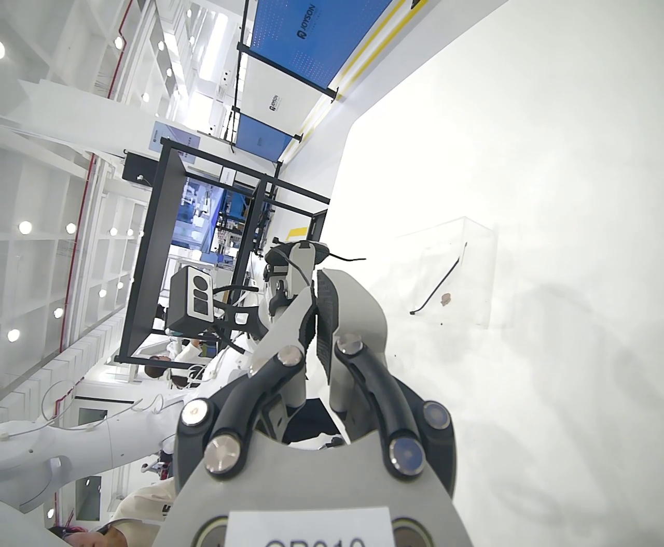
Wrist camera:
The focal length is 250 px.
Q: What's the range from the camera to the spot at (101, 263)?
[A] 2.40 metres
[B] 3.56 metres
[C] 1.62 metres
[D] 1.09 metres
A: [B] 3.56 metres
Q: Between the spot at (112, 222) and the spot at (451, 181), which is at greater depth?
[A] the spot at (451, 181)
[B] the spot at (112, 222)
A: [B] the spot at (112, 222)
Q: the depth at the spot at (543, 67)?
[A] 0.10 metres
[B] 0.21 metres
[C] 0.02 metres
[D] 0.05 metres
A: [B] 0.21 metres
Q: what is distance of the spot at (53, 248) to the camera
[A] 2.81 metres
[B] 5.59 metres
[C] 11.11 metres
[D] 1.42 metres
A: [A] 2.81 metres
